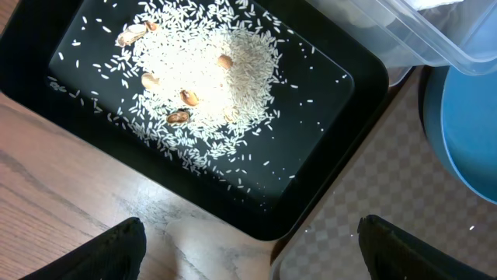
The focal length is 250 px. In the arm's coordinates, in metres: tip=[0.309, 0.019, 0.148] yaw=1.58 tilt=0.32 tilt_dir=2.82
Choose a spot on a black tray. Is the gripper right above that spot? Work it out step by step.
Black tray: at (307, 150)
Going straight down, the gripper lands at: (231, 150)
Offset right in the picture ~ 0.076 m
Offset up in the picture ~ -0.001 m
Picture right, in the arm's axes = (cos(yaw), sin(yaw)) = (cos(1.58), sin(1.58)) = (-0.009, 1.000)
Picture up, in the arm's axes = (-sin(yaw), cos(yaw)) = (-1.000, -0.009)
Move = offset right * picture right + offset up * picture up = 0.076 * (-0.009, 1.000) + (-0.001) * (-1.000, -0.009) = (0.000, 0.076) m
Target = tip + move = (0.309, 0.019) + (0.000, 0.076) = (0.309, 0.095) m
Length of the move = sqrt(0.000**2 + 0.076**2) = 0.076 m
Lined up (within 0.02 m)? 0.076 >= 0.02, so no
